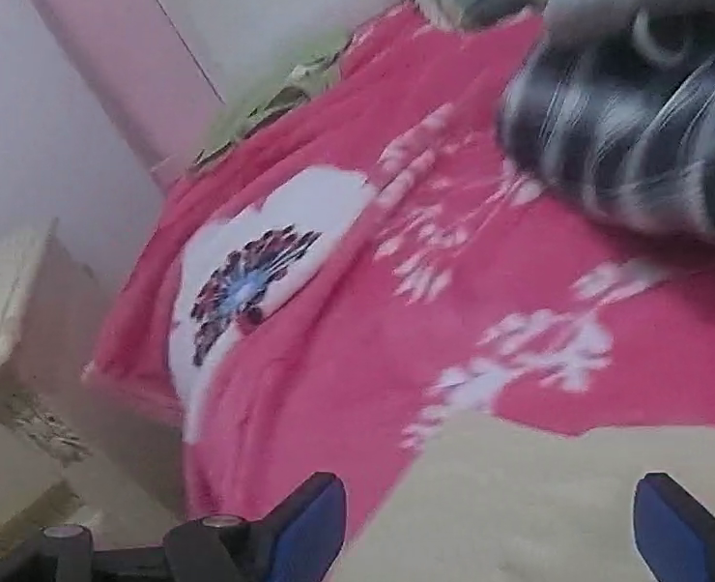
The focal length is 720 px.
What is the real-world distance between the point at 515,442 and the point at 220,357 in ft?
0.85

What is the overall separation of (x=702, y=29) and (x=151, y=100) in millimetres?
742

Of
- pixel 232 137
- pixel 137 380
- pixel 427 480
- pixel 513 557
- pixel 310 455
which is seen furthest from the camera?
pixel 232 137

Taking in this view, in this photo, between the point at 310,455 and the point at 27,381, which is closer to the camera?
the point at 310,455

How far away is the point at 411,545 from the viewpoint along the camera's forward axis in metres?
0.26

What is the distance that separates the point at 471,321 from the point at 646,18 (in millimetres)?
181

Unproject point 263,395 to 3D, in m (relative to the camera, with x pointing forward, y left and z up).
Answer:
(0.417, 0.056, -0.060)

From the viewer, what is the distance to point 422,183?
20.39 inches

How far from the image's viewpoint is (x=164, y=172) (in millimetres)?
926

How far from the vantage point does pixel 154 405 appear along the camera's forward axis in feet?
2.06

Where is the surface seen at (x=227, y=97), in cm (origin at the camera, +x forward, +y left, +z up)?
(88.6, 17.0, 24.4)

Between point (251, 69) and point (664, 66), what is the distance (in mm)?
642

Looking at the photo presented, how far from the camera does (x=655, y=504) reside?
4.28 inches

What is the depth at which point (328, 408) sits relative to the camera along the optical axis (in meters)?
0.39

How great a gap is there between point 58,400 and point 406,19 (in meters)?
0.55

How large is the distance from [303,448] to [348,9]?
651 millimetres

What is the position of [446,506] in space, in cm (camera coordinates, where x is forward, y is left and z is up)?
(26.5, -3.3, -8.2)

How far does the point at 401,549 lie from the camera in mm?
262

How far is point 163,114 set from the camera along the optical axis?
2.956 feet

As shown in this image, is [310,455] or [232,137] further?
[232,137]

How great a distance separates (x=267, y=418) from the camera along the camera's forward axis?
0.41 meters

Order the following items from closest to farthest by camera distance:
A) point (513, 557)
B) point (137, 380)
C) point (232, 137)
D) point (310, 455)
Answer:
point (513, 557), point (310, 455), point (137, 380), point (232, 137)

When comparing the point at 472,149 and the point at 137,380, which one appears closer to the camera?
the point at 472,149
